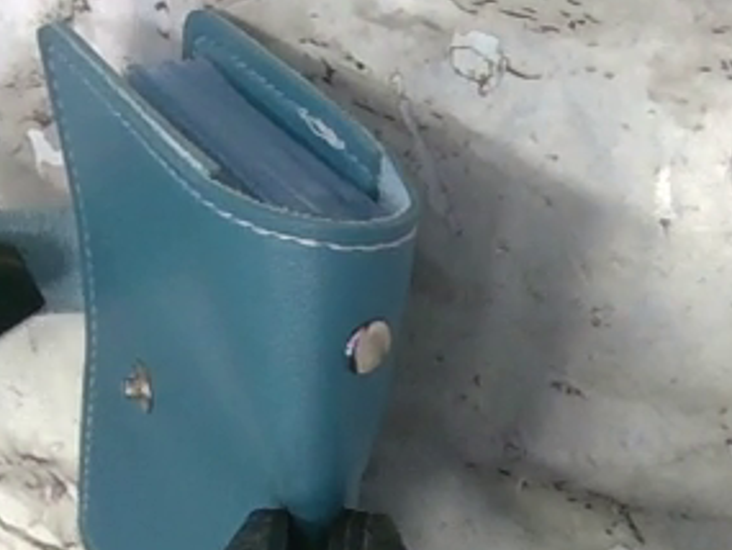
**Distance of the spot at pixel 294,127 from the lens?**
15.7 centimetres.

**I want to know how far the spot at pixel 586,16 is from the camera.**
14.1 centimetres.

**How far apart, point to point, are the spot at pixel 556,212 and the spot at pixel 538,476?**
4.0 centimetres.

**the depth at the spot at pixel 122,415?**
17.5 centimetres.

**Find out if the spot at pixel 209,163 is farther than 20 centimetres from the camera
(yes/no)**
No.

